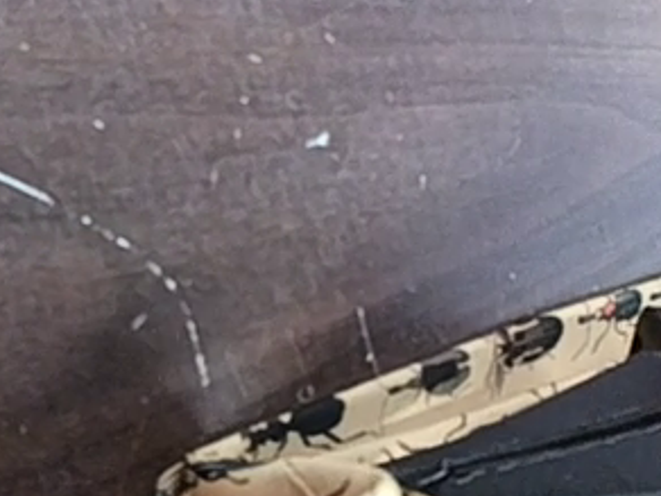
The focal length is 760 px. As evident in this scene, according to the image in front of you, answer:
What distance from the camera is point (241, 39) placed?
14.7 centimetres

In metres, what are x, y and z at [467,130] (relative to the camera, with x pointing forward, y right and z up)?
(0.177, 0.033, 0.028)

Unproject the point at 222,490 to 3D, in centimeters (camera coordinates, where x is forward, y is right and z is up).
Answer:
(10.4, -1.5, -3.5)

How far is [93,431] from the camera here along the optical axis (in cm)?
12.3

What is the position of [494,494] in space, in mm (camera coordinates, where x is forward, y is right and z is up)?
(112, 26, -38)

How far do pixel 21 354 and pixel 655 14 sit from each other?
0.221m

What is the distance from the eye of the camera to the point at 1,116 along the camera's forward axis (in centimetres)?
12.0

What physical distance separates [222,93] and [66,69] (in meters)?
0.031

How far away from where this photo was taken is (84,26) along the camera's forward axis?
0.425 ft

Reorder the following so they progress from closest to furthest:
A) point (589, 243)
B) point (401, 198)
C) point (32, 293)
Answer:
point (32, 293) → point (401, 198) → point (589, 243)

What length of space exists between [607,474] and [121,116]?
102 mm

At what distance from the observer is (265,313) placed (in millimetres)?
143

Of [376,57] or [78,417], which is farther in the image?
[376,57]

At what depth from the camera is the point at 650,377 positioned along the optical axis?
0.131 meters

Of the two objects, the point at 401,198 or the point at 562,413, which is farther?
the point at 401,198

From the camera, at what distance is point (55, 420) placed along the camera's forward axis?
12.0 centimetres

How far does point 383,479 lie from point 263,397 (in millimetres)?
50

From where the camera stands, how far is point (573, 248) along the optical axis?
195 mm

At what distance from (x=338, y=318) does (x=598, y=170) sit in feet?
0.317

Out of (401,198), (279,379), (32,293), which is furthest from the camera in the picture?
(401,198)

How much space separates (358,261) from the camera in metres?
0.156

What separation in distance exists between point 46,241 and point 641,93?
0.183m
